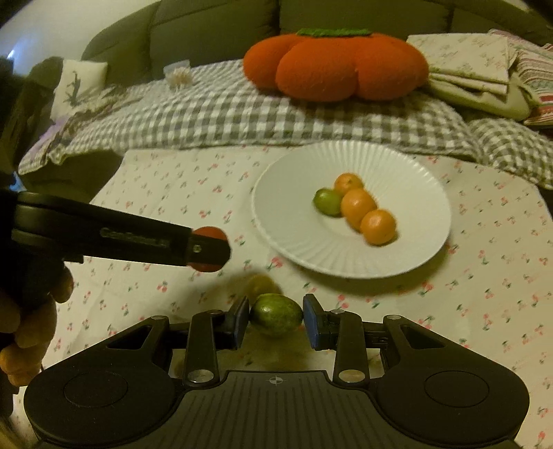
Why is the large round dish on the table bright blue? The large round dish is actually white, not bright blue.
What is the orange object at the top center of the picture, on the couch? It is a plush pumpkin-shaped cushion.
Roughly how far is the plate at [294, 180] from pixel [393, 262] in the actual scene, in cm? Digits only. 15.5
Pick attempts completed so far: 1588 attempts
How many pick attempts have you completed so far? I have completed 1588 pick attempts so far.
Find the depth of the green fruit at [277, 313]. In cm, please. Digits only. 12.5
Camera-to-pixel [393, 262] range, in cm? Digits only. 20.4
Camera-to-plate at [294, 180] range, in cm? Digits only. 30.2
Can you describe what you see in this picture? Your black gripper is around a greenish fruit on a floral-patterned tablecloth, near a dish holding several small fruits, with a couch and cushions in the background.
